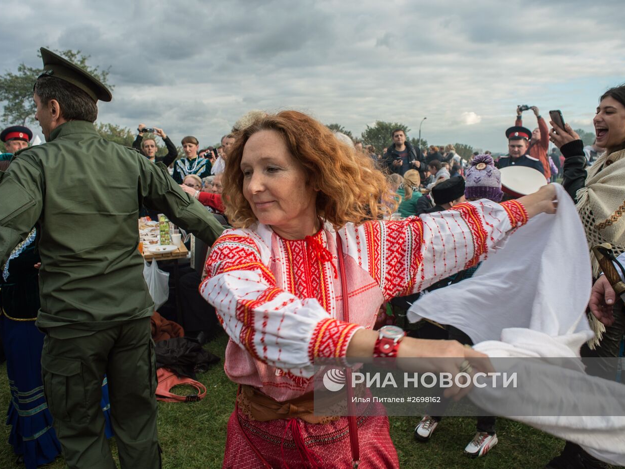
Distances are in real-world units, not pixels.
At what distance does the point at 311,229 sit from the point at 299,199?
0.17 metres

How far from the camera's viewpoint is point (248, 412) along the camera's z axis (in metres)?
1.61

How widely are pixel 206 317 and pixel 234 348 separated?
13.3 ft

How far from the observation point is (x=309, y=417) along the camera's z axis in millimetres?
1508

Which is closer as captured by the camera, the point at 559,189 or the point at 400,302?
the point at 559,189

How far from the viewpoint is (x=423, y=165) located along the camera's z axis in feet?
37.7

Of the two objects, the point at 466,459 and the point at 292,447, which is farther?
the point at 466,459

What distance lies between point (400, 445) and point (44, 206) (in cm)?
290

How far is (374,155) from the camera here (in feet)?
9.04

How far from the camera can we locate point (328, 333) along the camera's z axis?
0.96 m

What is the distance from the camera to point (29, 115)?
122ft

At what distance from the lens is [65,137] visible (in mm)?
2400

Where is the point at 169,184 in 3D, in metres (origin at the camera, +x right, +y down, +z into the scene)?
(-0.84, -0.29, 2.58)

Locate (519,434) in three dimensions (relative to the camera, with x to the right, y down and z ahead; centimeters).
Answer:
(162, 156, 344)

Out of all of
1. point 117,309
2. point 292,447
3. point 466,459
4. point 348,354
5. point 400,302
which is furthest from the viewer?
point 400,302

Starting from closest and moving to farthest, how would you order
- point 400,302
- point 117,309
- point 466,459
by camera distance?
1. point 117,309
2. point 466,459
3. point 400,302

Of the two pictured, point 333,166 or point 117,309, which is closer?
point 333,166

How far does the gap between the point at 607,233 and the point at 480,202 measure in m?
1.86

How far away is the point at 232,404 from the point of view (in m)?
3.95

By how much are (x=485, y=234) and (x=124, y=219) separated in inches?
73.9

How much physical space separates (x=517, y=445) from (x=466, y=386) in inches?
113

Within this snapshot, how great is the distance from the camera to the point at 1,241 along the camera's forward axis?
193 cm

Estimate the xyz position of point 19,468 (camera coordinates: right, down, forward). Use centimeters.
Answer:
(-212, 169, 319)
